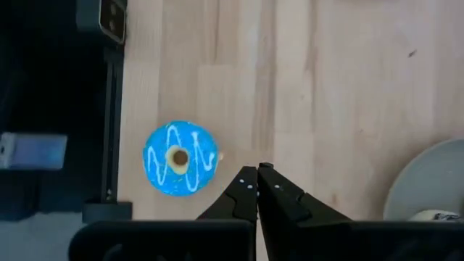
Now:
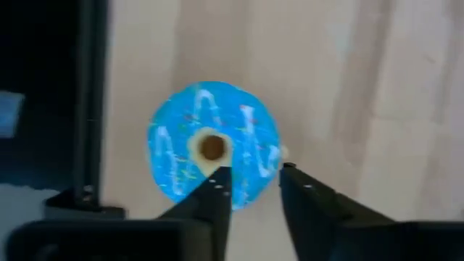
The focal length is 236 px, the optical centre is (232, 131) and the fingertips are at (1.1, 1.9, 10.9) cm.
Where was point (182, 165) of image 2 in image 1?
[162, 168]
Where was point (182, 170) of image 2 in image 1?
[162, 171]
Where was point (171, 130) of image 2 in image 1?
[155, 148]
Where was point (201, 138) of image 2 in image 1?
[172, 152]
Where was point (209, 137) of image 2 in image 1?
[177, 151]
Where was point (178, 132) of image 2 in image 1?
[159, 149]
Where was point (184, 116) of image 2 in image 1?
[162, 141]
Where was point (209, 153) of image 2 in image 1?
[178, 160]
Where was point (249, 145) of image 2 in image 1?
[196, 152]
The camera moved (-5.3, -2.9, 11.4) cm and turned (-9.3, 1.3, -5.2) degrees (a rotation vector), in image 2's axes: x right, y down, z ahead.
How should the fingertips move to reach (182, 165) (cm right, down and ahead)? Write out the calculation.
Match in image 1: (162, 168)
Lens distortion: small
With the camera's turn undone = (162, 168) rotated by (9.3, -1.3, 5.2) degrees = (156, 123)
Shift in y = 123 - 165 = -42 px
Pixels from centre = 123 - 131 = -8 px
Depth = (focal length * move down - pixels from centre * move ahead) / shift = (236 * (-2.9) - (-8) * 11.4) / (-42) = (-684.4 - (-91.2)) / (-42) = -593.2 / (-42) = 14.1 cm
Right of the camera = (x - centre x) * depth / focal length = (182 - 232) * 14.1 / 236 = -3.0 cm
Down from the camera = (y - centre y) * depth / focal length = (165 - 131) * 14.1 / 236 = 2.0 cm
From the fingertips = (right, down, depth) - fingertips = (-3.0, 2.0, 14.1) - (1.1, 1.9, 10.9) = (-4.1, 0.1, 3.2) cm
Between the fingers? no
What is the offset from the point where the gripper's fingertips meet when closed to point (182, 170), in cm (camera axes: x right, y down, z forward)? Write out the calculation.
Match in image 1: (162, 171)
Lens distortion: small
With the camera's turn undone = (162, 171) rotated by (9.3, -1.3, 5.2) degrees = (155, 126)
Shift in y = 126 - 170 = -44 px
Pixels from centre = 126 - 131 = -5 px
Depth = (focal length * move down - pixels from centre * move ahead) / shift = (236 * (-2.9) - (-5) * 11.4) / (-44) = (-684.4 - (-57)) / (-44) = -627.4 / (-44) = 14.3 cm
Right of the camera = (x - centre x) * depth / focal length = (182 - 232) * 14.3 / 236 = -3.0 cm
Down from the camera = (y - centre y) * depth / focal length = (170 - 131) * 14.3 / 236 = 2.4 cm
From the fingertips = (right, down, depth) - fingertips = (-3.0, 2.4, 14.3) - (1.1, 1.9, 10.9) = (-4.1, 0.5, 3.4) cm
Between the fingers? no
